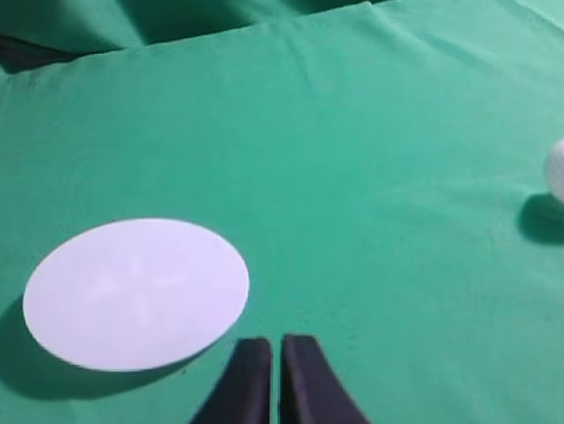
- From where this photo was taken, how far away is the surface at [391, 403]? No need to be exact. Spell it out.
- two hundred eighty-five millimetres
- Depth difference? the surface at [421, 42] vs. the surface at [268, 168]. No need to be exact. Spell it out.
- one hundred fifty-two millimetres
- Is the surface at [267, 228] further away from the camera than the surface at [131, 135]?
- no
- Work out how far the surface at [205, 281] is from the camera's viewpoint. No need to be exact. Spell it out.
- three hundred sixty-one millimetres
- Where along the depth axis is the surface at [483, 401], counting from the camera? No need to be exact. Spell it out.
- two hundred eighty millimetres
